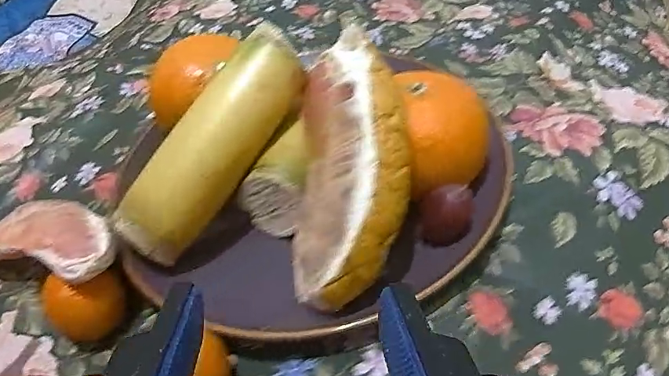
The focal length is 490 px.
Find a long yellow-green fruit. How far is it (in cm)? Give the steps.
Location: (216, 142)
Endpoints: (136, 249), (289, 45)
Size in pixels = √((289 − 136)² + (249 − 45)²) = 255 px
Actual size ≈ 10.8 cm
Distance = focal length × actual size ÷ size in pixels = 490 × 10.8 ÷ 255 = 20.8 cm
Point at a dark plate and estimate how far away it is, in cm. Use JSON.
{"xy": [242, 269], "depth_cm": 20.3}
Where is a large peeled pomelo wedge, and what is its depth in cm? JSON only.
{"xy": [355, 199], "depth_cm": 15.9}
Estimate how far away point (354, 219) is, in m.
0.157
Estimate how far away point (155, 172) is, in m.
0.199
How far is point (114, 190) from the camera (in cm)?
23.8
